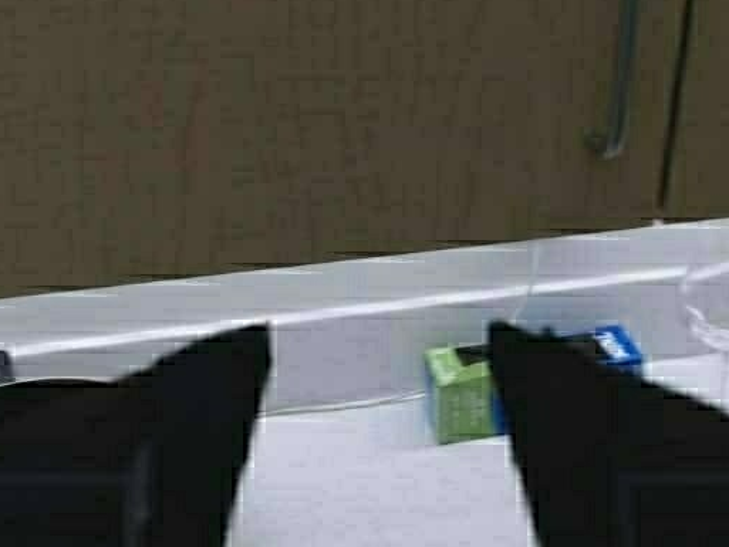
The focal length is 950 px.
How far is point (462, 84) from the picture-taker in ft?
1.36

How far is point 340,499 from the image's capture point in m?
0.75

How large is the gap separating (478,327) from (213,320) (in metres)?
0.24

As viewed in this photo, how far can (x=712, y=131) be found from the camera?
43.0 cm

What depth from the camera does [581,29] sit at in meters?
0.41

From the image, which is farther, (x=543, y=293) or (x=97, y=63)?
(x=543, y=293)

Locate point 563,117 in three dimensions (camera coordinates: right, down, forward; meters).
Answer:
(0.090, -0.071, 0.426)

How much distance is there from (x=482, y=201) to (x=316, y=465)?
0.42 metres

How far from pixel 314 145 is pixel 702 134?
7.02 inches

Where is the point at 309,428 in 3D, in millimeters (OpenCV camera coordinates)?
(-50, 141, 846)

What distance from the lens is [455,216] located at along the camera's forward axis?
44.2 cm

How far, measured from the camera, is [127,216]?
1.401 ft

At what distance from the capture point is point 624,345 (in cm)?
80.9

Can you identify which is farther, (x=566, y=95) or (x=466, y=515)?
(x=466, y=515)

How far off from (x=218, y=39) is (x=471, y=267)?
0.47 metres

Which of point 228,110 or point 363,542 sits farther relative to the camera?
point 363,542

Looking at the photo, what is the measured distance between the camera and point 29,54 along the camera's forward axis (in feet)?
1.29

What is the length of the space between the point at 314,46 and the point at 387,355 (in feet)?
1.59

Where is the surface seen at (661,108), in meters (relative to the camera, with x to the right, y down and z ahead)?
(0.135, -0.075, 0.424)

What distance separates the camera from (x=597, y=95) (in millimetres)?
423

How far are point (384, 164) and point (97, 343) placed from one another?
0.48 metres
